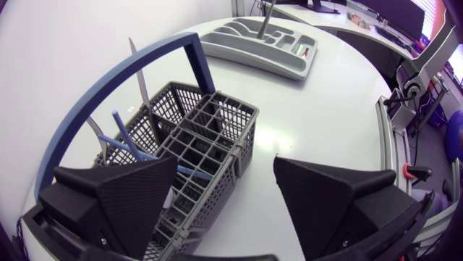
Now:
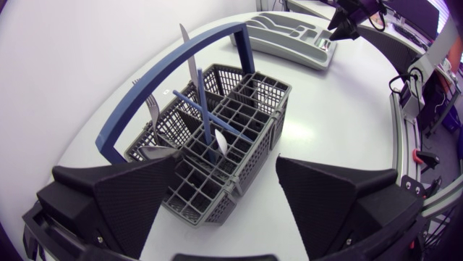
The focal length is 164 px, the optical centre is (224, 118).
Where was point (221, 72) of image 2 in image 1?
[178, 91]
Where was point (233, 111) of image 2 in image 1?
[184, 144]
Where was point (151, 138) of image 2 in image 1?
hidden
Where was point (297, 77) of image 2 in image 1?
[272, 88]
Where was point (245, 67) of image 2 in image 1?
[203, 87]
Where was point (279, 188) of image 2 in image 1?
[250, 220]
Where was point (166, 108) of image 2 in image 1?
[116, 137]
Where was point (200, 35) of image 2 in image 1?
[130, 58]
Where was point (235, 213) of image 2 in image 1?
[202, 247]
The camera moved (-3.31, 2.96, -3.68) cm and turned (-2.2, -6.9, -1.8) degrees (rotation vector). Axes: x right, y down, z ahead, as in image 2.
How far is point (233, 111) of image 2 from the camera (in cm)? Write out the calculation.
In image 1: (184, 144)
Lens distortion: small
Without the rotation = (184, 144) rotated by (2.2, 6.9, 1.8) degrees = (204, 136)
Disparity in x = 204 - 233 = -29 px
Pixels from centre = 204 - 224 = -20 px
Depth = (focal length * move right - pixels from centre * move ahead) / disparity = (164 * (-3.31) - (-20) * (-3.68)) / (-29) = (-542.84 - 73.6) / (-29) = -616.44 / (-29) = 21.3 cm
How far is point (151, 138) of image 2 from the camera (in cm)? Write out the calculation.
In image 1: hidden, so can't triangulate
Depth by eye ≈ 22.9 cm
